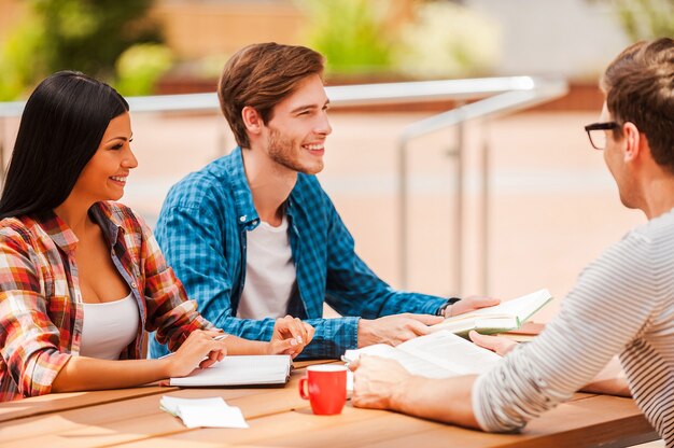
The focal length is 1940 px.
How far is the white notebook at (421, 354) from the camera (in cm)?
422.7
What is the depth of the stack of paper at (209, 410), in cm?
368.7
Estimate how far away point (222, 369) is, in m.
4.208
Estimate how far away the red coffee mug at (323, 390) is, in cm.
371.0
